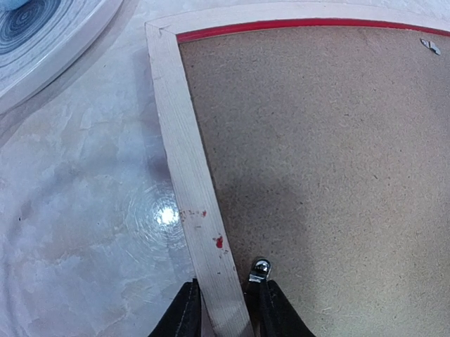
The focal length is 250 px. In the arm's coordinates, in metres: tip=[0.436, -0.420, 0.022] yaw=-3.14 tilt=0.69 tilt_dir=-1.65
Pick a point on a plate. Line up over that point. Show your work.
Plate: at (42, 36)
Where the gripper would land: (228, 291)
Offset right in the image ≈ -0.123 m
Offset up in the image ≈ 0.144 m
Image right, in the arm's axes = (cos(yaw), sin(yaw)) = (cos(-3.14), sin(-3.14)) = (-1.000, -0.002)
Image up, in the arm's axes = (-sin(yaw), cos(yaw)) = (0.002, -1.000)
Move = offset right × image right + offset up × image up = -0.123 × (-1.000, -0.002) + 0.144 × (0.002, -1.000) = (0.123, -0.144) m
Target = tip + move = (0.436, -0.420) + (0.123, -0.144) = (0.559, -0.564) m
Length of the move = √(0.123² + (-0.144)²) = 0.189 m
Lined up before moving (within 0.02 m)? 0.189 ≥ 0.02, so no
